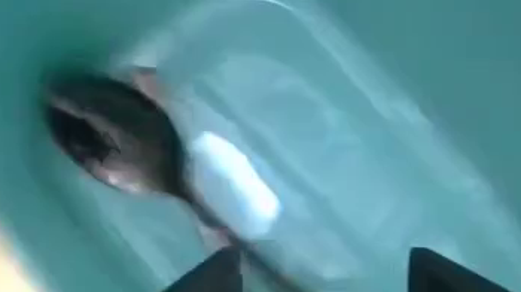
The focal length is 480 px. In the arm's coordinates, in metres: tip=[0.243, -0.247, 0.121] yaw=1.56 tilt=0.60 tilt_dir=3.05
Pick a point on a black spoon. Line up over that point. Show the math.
Black spoon: pixel (112, 125)
Where the gripper would land: (289, 288)
Gap right in the image ≈ -0.076 m
Gap up in the image ≈ 0.063 m
Image right, in the arm's axes = (cos(yaw), sin(yaw)) = (cos(1.56), sin(1.56)) = (0.011, 1.000)
Image up, in the arm's axes = (-sin(yaw), cos(yaw)) = (-1.000, 0.011)
Move = gap right × image right + gap up × image up = -0.076 × (0.011, 1.000) + 0.063 × (-1.000, 0.011) = (-0.064, -0.075) m
Target = tip + move = (0.243, -0.247) + (-0.064, -0.075) = (0.179, -0.322) m
Length of the move = √((-0.064)² + (-0.075)²) = 0.099 m
Lined up before moving (within 0.02 m)? 0.099 ≥ 0.02, so no
